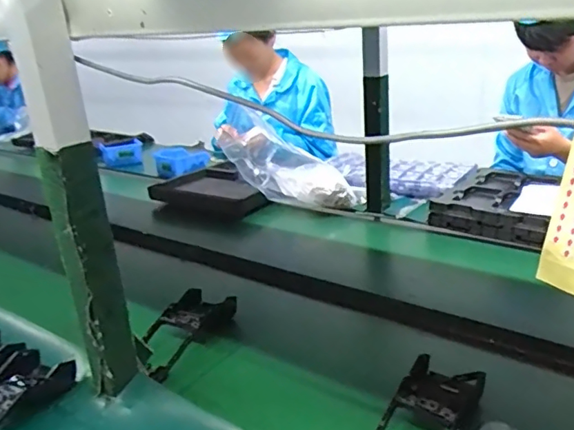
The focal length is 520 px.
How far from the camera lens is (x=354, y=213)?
3.861 feet

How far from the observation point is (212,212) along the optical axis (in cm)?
129.9

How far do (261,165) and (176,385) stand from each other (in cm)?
65.5

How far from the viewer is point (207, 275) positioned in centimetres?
95.1

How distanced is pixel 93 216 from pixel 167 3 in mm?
261

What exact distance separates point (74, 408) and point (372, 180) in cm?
70.7

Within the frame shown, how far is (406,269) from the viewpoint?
1.024m

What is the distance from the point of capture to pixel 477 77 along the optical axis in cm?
191.4

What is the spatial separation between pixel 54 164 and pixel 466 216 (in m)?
0.745

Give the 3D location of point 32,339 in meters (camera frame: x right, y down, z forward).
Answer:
(-0.345, 0.170, 0.737)

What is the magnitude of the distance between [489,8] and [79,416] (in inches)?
24.01

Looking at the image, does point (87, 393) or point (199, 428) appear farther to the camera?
point (87, 393)

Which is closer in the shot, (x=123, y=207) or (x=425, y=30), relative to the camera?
(x=123, y=207)

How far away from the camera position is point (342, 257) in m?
1.104

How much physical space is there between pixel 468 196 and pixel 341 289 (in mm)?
427

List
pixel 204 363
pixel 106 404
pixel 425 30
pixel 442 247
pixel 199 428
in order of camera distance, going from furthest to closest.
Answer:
pixel 425 30, pixel 442 247, pixel 204 363, pixel 106 404, pixel 199 428

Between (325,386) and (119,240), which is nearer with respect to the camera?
(325,386)

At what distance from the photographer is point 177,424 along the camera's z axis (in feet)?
1.937

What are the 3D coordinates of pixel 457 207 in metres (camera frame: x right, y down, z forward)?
(0.345, -0.016, 1.034)

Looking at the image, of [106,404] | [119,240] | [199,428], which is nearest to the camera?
[199,428]

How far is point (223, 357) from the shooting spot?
28.96 inches

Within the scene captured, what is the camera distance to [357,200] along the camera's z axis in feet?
3.951

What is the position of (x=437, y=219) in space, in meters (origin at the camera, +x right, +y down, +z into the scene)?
(0.311, 0.009, 1.056)
